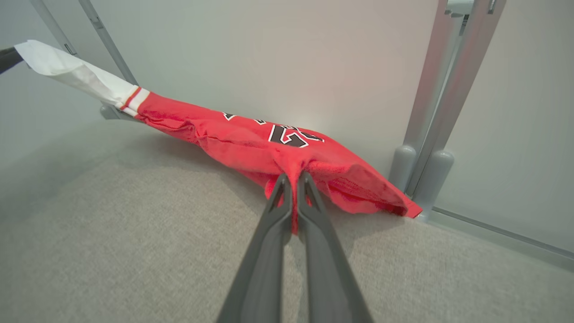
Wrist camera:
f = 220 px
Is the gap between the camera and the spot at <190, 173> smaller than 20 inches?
yes
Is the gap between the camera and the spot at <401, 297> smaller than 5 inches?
no
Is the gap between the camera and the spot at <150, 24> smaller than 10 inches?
no
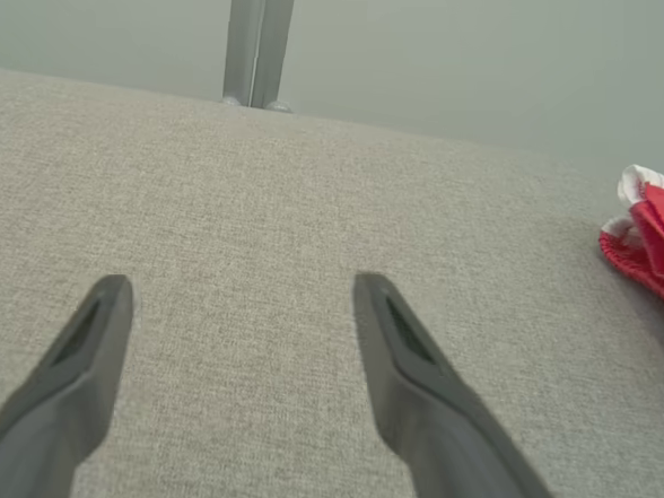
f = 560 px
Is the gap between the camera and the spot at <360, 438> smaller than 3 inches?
no
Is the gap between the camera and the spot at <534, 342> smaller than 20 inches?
yes
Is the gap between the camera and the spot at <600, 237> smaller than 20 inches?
yes
